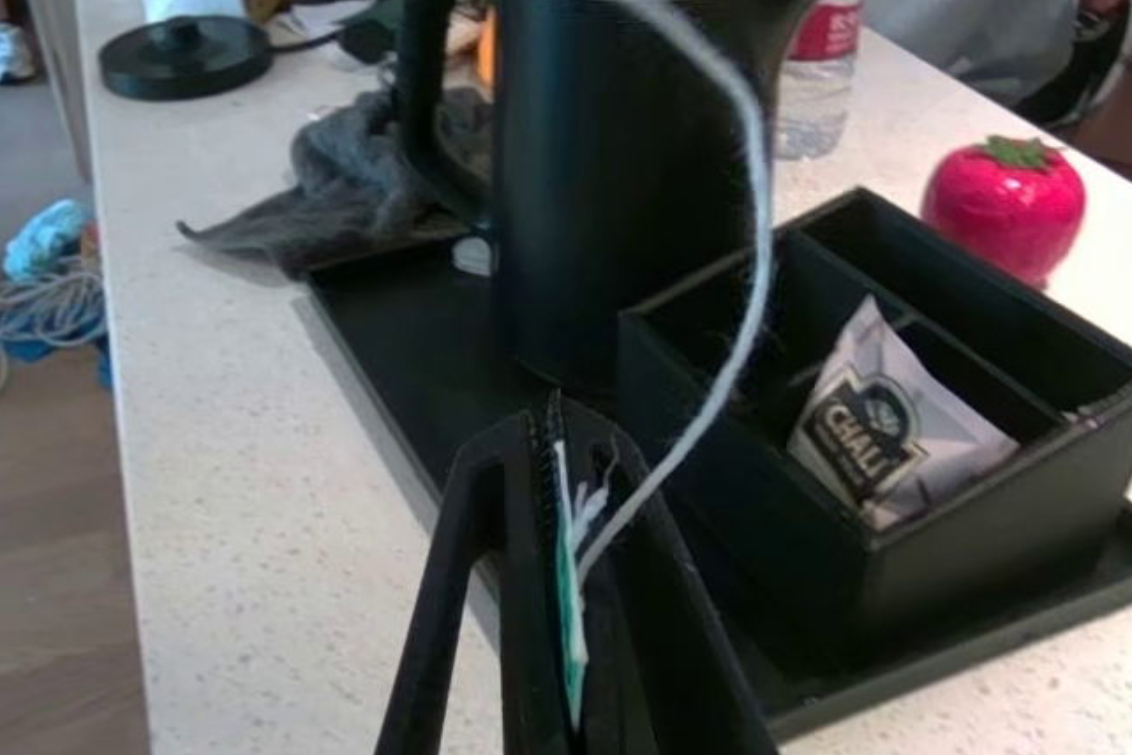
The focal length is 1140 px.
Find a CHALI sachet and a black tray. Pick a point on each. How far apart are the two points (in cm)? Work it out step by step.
CHALI sachet: pixel (880, 426), depth ≈ 39.2 cm
Black tray: pixel (1101, 575), depth ≈ 41.8 cm
Offset in the image plane ≈ 10.7 cm
Depth offset = 41.8 − 39.2 = 2.6 cm
Total distance = √(offset in the image plane² + depth offset²) = √(10.7² + 2.6²) = 11.0 cm
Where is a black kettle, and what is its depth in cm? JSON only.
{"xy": [625, 117], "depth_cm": 45.2}
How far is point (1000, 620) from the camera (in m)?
0.408
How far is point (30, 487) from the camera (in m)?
1.876
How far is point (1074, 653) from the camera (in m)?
0.403
